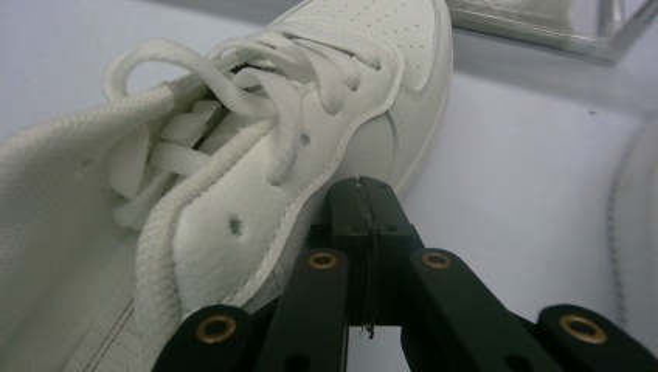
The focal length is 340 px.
**Question:** how far is it the surface at <379, 338> to the surface at <621, 58>
**Answer:** ~228 mm

**Question:** Is the surface at <595, 67> at less than 400 mm from the camera?
**Answer:** Yes.

**Question:** how far away is the surface at <514, 123> from the camera in this shot
**Answer:** The camera is 189 mm from the surface at <514, 123>.

**Question:** Of the two, the surface at <379, 338> and the surface at <509, 130>, which one is farther back?
**Answer:** The more distant is the surface at <509, 130>.

**Question:** What's the camera depth reading for the surface at <621, 58>?
**Answer:** I'd say 210 mm.

**Question:** What depth would a depth sensor at the camera report for the surface at <632, 210>?
**Answer:** It's roughly 163 mm from the lens.

